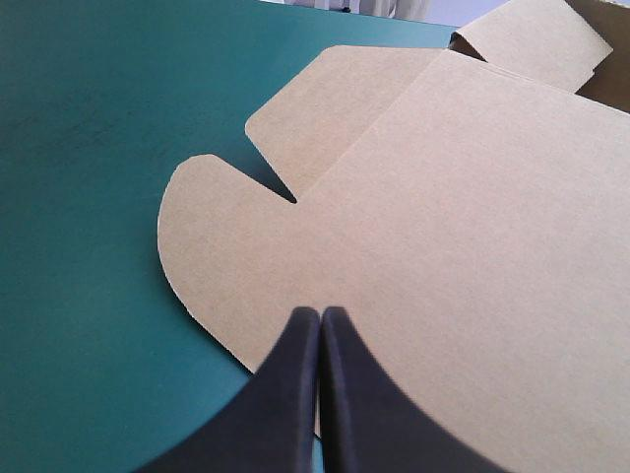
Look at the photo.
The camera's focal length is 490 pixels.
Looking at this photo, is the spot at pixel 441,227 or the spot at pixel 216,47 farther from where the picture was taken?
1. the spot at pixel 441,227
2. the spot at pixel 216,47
2
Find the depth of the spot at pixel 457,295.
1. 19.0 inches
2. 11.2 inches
2
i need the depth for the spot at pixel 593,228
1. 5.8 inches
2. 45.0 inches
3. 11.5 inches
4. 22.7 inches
3
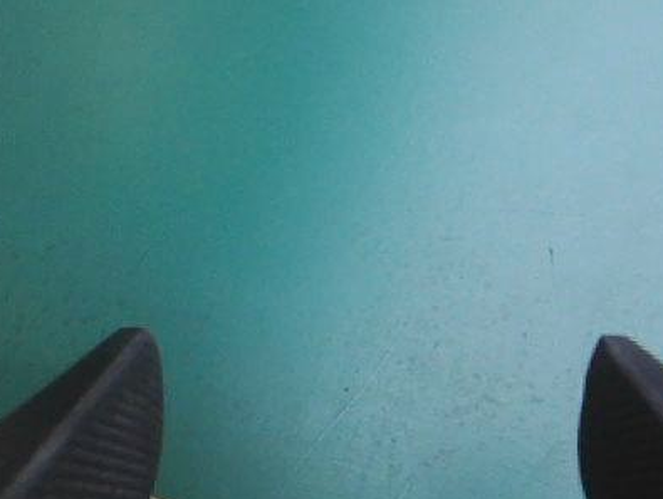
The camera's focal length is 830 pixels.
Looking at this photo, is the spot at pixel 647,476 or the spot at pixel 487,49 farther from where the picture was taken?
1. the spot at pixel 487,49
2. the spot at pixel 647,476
1
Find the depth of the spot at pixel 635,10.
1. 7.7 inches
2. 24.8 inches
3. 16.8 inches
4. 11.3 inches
3
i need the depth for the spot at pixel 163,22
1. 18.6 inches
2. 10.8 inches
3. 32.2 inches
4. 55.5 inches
1
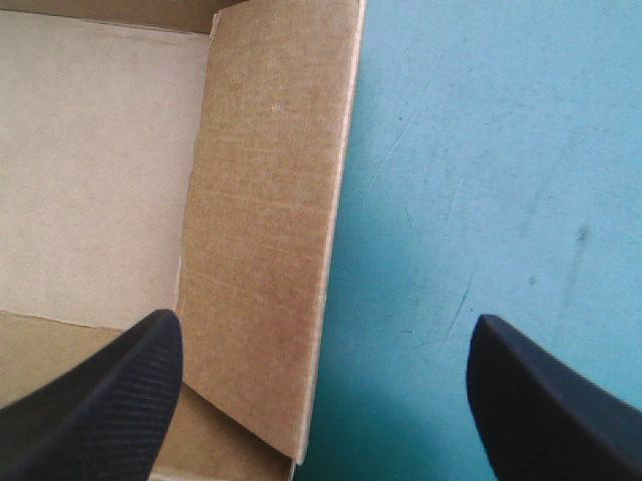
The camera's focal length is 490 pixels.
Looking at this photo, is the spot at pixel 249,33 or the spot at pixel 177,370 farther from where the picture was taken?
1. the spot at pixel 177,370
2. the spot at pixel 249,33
2
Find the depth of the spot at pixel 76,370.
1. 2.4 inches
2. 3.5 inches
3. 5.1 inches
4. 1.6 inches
2
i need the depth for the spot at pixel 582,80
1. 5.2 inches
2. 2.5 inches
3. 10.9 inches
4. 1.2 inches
3
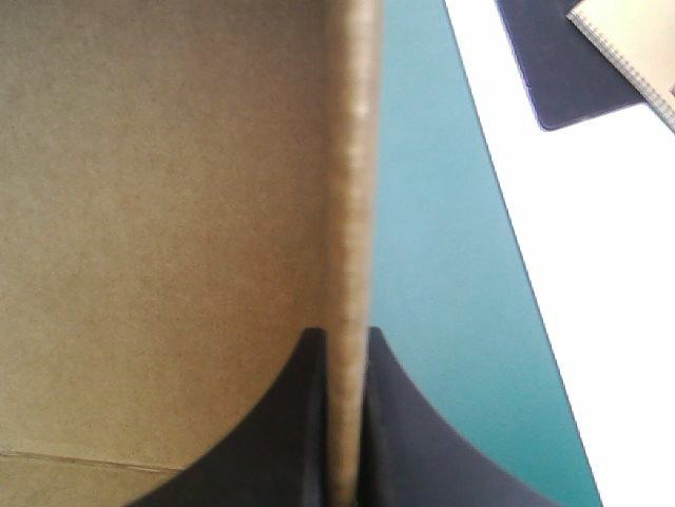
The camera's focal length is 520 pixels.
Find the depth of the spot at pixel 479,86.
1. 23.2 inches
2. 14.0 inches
2
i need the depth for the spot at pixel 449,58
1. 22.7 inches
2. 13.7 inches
2
